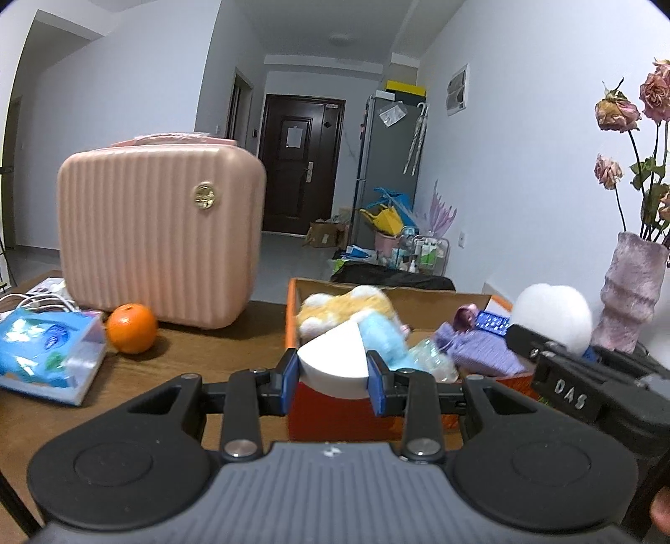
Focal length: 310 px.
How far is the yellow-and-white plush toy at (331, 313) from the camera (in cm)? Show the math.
True size ≈ 10.0 cm
Edge pixels: (297, 316), (394, 310)
Size in the image = √((394 − 297)² + (316 − 310)²) = 97 px
Distance from the camera = focal length × true size ÷ size in the image = 310 × 10.0 ÷ 97 = 32.0 cm
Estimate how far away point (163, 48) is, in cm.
185.7
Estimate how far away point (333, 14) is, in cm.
229.5
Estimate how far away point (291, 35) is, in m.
2.884
